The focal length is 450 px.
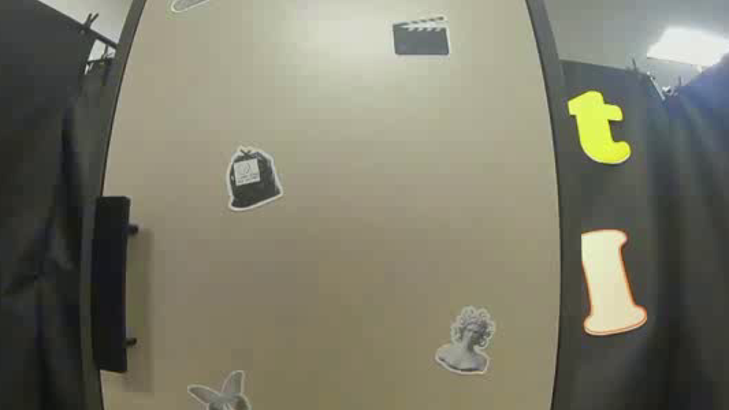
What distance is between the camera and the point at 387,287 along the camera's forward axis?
0.900 ft

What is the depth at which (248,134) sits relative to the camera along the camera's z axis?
310mm

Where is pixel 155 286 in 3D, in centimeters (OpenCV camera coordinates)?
(-15.4, 6.6, 29.1)

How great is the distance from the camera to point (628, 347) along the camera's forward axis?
852 mm

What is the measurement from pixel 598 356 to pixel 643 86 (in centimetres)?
81.0

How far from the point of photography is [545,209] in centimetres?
27.3

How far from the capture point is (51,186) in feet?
3.22

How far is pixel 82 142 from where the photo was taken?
1043 mm

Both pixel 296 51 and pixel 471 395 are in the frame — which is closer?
pixel 471 395

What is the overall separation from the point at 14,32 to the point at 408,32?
4.251 ft

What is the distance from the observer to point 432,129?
29.5 centimetres

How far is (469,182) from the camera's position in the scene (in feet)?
0.93

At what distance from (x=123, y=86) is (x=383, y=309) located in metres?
0.31

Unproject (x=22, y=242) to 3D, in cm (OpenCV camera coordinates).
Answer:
(-85.7, 8.7, 85.0)

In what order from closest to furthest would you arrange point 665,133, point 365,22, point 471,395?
point 471,395, point 365,22, point 665,133

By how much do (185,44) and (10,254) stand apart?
0.90 meters

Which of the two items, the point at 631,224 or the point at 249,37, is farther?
the point at 631,224
